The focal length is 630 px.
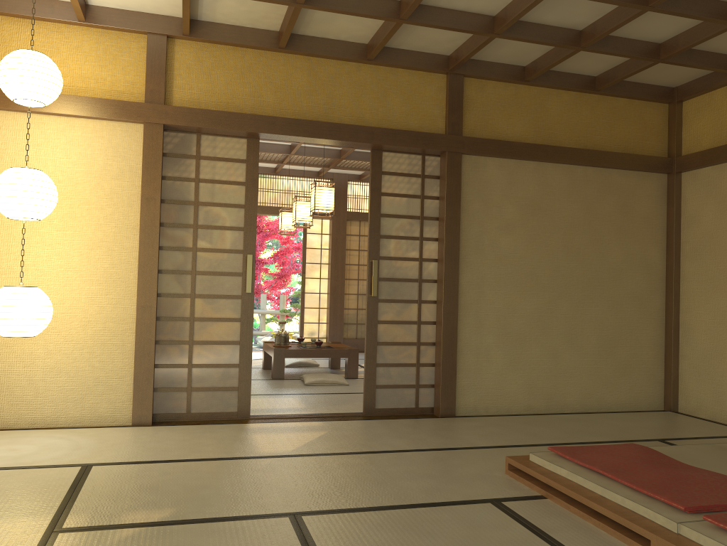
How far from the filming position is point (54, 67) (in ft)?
12.6

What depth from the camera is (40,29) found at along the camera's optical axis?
14.8 feet

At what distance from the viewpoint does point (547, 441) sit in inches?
176

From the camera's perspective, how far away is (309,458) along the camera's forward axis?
3829mm

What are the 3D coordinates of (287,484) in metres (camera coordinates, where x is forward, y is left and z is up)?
(3.30, 0.40, -1.11)

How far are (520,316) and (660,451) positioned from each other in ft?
6.55

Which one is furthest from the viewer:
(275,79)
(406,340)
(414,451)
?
(406,340)

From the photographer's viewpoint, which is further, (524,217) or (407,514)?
(524,217)

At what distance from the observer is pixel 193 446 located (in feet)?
13.2

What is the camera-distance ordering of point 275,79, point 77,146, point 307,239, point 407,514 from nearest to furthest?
point 407,514
point 77,146
point 275,79
point 307,239

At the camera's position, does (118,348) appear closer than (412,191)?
Yes

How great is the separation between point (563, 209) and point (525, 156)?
2.00 ft

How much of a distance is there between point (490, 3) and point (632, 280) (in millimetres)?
2946

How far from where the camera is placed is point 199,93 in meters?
4.81

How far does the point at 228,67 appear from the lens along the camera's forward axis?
4876 mm

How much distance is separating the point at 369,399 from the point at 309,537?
8.77 feet

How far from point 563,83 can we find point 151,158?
11.8 feet

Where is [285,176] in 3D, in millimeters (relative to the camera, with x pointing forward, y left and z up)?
(10372, 1281, 1585)

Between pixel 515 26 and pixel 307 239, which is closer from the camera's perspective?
pixel 515 26

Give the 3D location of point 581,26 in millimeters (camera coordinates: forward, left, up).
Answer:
(4674, -1621, 1826)

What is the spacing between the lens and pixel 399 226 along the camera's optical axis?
537 cm

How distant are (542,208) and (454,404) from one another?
1.90 metres

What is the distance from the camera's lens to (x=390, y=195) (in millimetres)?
5352
